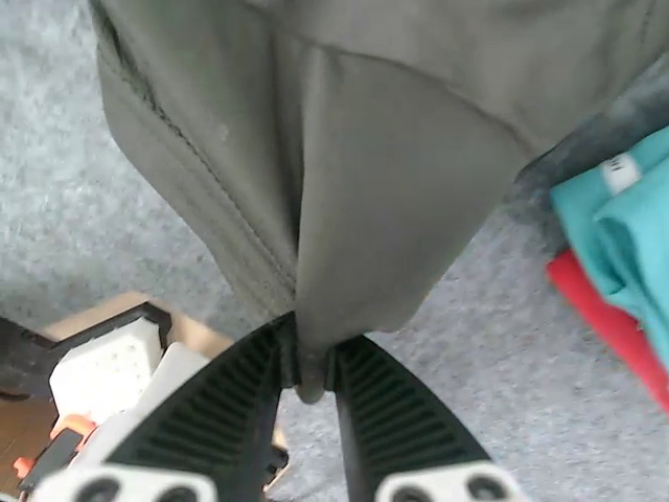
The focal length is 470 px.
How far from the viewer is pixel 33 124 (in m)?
0.195

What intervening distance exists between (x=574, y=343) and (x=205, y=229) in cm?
18.4

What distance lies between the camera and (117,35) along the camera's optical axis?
164 mm

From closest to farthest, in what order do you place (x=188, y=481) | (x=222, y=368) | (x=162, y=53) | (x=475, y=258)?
(x=188, y=481), (x=222, y=368), (x=162, y=53), (x=475, y=258)

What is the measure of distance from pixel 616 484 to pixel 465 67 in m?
0.263

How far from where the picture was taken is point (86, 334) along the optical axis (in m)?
0.237

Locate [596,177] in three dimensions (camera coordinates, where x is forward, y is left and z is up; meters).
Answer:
(0.175, -0.097, 0.026)

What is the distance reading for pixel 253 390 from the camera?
0.102 metres

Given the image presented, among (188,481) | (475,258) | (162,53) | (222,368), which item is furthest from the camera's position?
(475,258)

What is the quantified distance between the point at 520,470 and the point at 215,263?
8.26 inches

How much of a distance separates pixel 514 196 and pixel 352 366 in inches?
5.03

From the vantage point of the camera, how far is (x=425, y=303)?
0.227m

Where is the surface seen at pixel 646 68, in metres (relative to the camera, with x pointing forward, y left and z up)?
(0.175, -0.117, 0.066)

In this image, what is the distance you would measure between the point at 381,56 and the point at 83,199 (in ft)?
0.461

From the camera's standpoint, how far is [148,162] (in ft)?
0.607

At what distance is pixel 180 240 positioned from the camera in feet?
0.708

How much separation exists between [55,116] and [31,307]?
10.0 cm

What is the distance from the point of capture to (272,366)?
11.1cm

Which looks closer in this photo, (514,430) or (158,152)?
(158,152)

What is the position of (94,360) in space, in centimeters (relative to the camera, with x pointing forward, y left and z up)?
(22.2, 11.0, -5.2)

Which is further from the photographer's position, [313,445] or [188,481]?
[313,445]

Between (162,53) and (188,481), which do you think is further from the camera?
(162,53)

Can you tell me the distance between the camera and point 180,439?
0.085m
